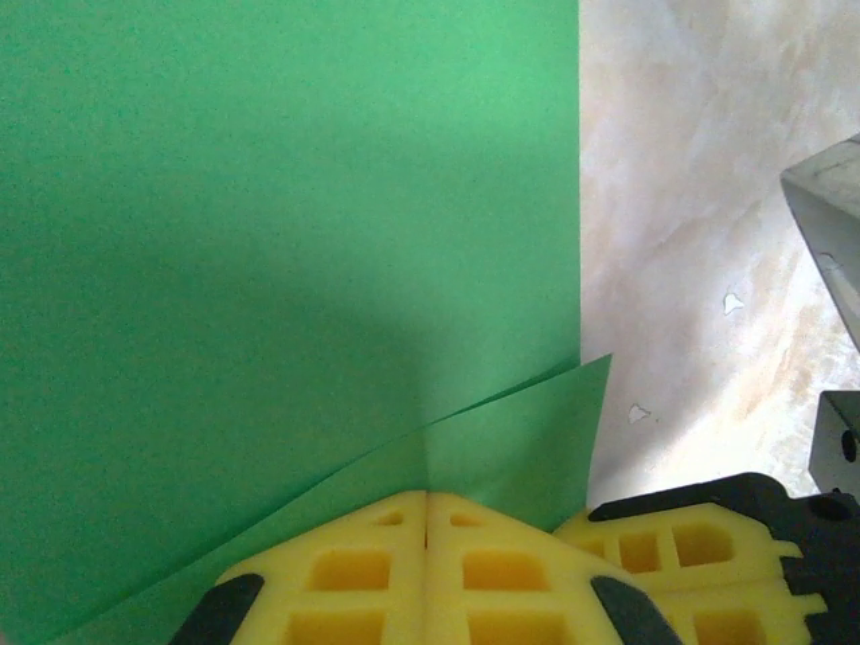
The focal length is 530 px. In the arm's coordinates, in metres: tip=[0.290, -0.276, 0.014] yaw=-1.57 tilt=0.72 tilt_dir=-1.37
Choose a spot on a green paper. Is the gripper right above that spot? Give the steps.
Green paper: pixel (515, 453)
Going straight down, the gripper lands at: (420, 516)
Error right in the picture ≈ 0.024 m
Error up in the picture ≈ 0.004 m
Picture right, in the arm's axes = (cos(yaw), sin(yaw)) = (cos(-1.57), sin(-1.57)) = (0.001, -1.000)
Picture up, in the arm's axes = (-sin(yaw), cos(yaw)) = (1.000, 0.001)
Move = error right * picture right + error up * picture up = 0.024 * (0.001, -1.000) + 0.004 * (1.000, 0.001) = (0.004, -0.024) m
New position = tip + move = (0.290, -0.276) + (0.004, -0.024) = (0.294, -0.300) m
Distance to move = sqrt(0.004^2 + (-0.024)^2) = 0.024 m
Lined up (within 0.02 m)? 0.024 >= 0.02, so no
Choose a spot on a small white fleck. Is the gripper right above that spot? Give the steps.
Small white fleck: pixel (637, 413)
Going straight down, the gripper lands at: (420, 516)
Error right in the picture ≈ 0.074 m
Error up in the picture ≈ -0.004 m
Picture right, in the arm's axes = (cos(yaw), sin(yaw)) = (cos(-1.57), sin(-1.57)) = (0.001, -1.000)
Picture up, in the arm's axes = (-sin(yaw), cos(yaw)) = (1.000, 0.001)
Move = error right * picture right + error up * picture up = 0.074 * (0.001, -1.000) + (-0.004) * (1.000, 0.001) = (-0.004, -0.074) m
New position = tip + move = (0.290, -0.276) + (-0.004, -0.074) = (0.286, -0.350) m
Distance to move = sqrt((-0.004)^2 + (-0.074)^2) = 0.074 m
Lined up (within 0.02 m)? 0.074 >= 0.02, so no
